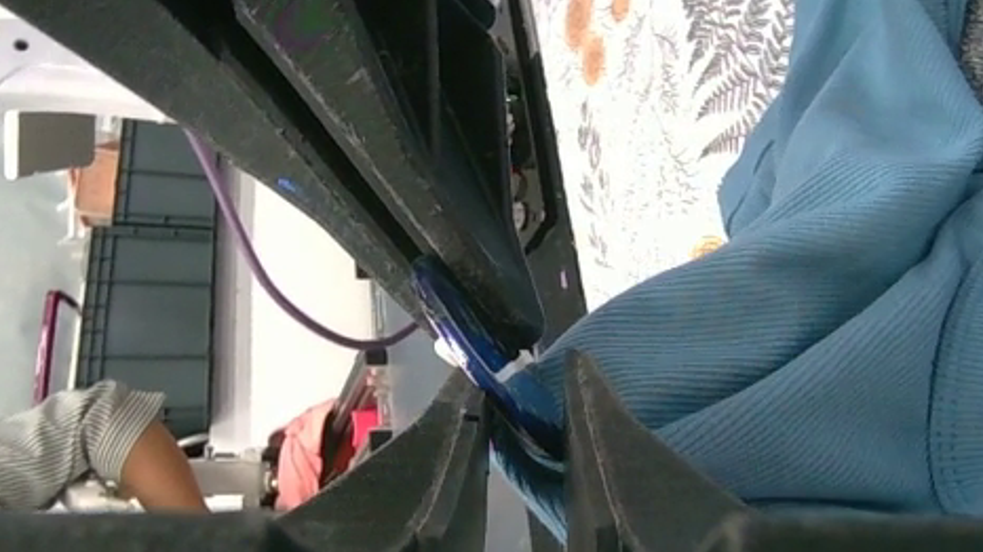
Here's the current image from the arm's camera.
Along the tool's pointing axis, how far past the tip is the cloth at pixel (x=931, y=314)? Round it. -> approximately 4 cm
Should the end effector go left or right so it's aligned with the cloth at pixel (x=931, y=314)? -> right
